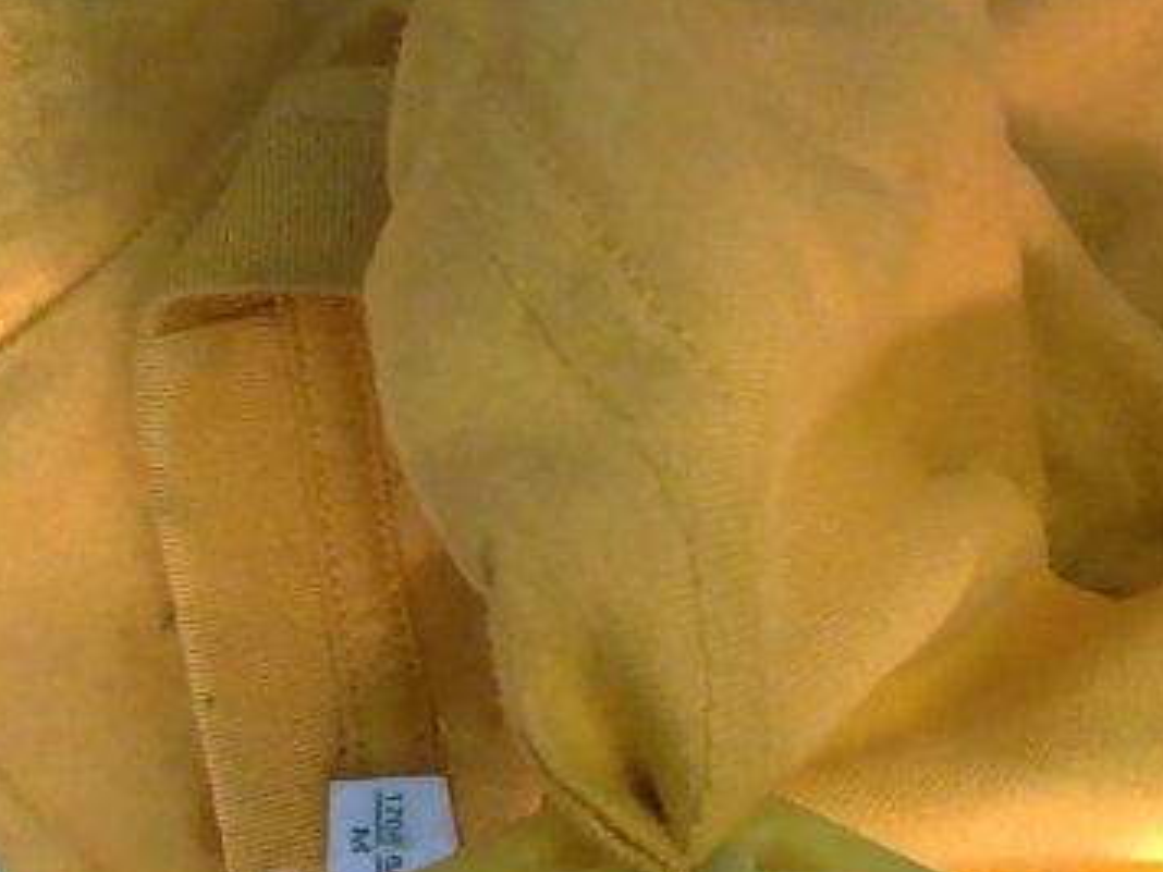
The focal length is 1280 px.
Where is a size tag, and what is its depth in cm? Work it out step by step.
Position in the image: (387, 824)
Opposite edges: (328, 840), (455, 833)
Span in the image = √((455 − 328)² + (840 − 833)²) = 127 px
True span ≈ 1.6 cm
Depth = focal length × true span ÷ span in the image = 1280 × 1.6 ÷ 127 = 16.1 cm
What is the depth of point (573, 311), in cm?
9.3
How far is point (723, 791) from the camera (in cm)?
7.8
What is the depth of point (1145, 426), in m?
0.199
